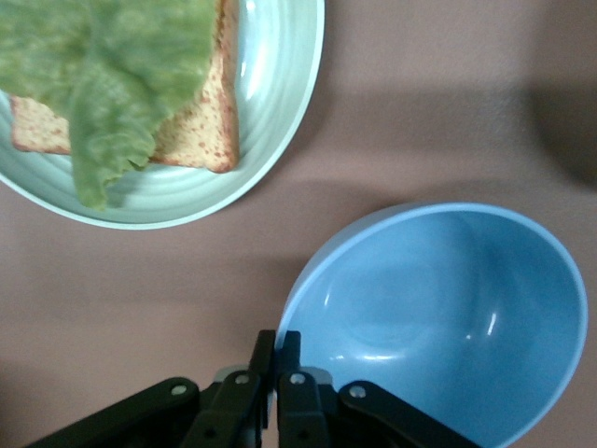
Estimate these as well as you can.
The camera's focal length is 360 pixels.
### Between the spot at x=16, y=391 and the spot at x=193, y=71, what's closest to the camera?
The spot at x=193, y=71.

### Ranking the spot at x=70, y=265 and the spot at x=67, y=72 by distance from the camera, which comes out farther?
The spot at x=70, y=265.

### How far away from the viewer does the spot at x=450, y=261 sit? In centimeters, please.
17.9 cm.

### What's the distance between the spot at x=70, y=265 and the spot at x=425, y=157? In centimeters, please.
23.0 cm.

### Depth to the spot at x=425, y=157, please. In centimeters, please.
19.7 cm.

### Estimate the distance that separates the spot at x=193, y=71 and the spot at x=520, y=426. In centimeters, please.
20.9 cm.

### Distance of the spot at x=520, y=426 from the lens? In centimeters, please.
15.0 cm.

